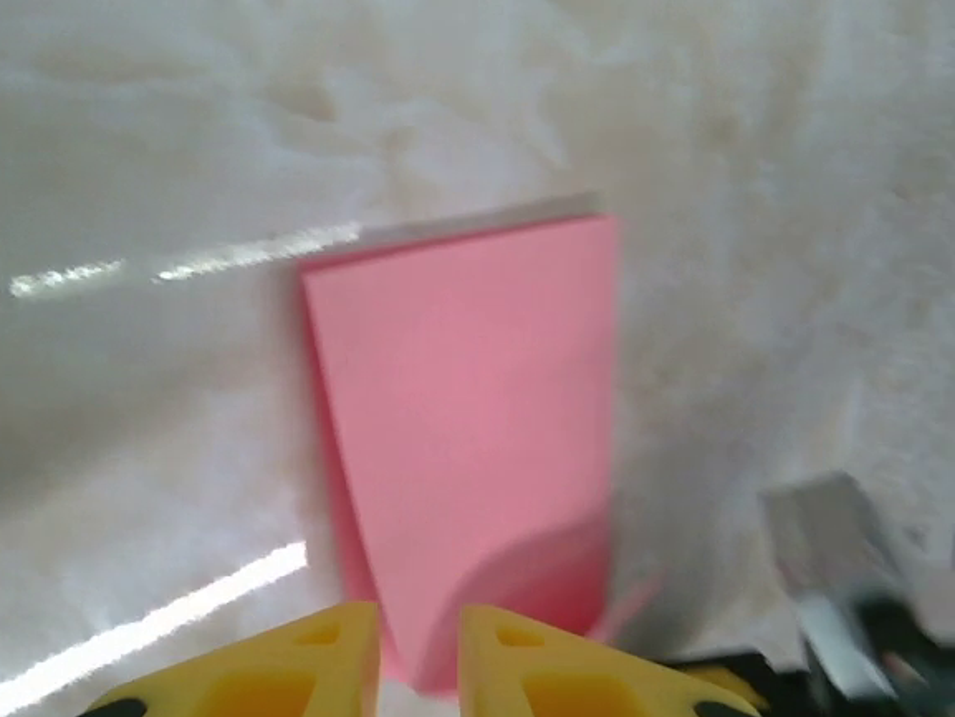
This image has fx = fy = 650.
left-right and up-down from the gripper axis to the pink paper near (464, 350) = Right: 1.1 cm / up: 1.2 cm.
